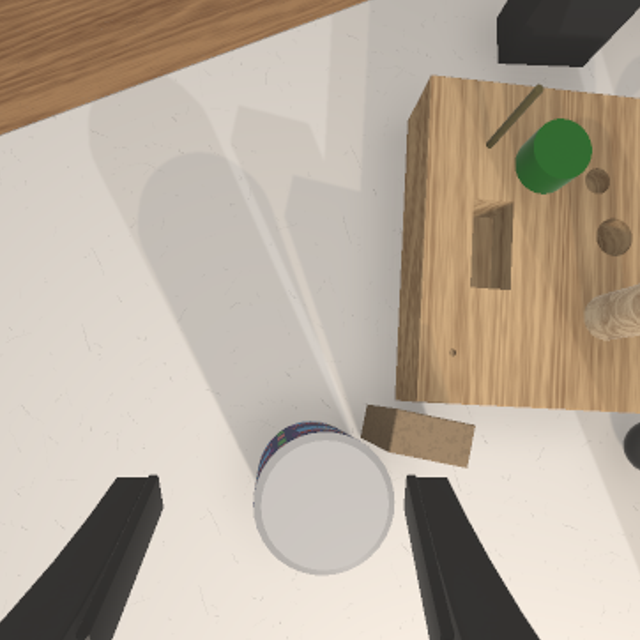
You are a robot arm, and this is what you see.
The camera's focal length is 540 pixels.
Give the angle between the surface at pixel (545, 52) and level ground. 90°.
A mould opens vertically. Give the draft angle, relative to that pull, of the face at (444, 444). 90°.
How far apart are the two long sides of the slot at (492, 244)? 2.6 centimetres.
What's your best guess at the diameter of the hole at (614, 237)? 2.5 centimetres.
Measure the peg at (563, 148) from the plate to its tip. 2.5 centimetres.
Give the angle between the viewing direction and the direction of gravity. 9°.
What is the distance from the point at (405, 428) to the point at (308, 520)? 7.2 centimetres.
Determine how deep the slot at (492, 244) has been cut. 3.3 centimetres.
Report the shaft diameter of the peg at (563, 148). 3.7 centimetres.
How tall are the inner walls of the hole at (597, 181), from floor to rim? 1.6 centimetres.
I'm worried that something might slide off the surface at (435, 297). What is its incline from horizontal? 0°.
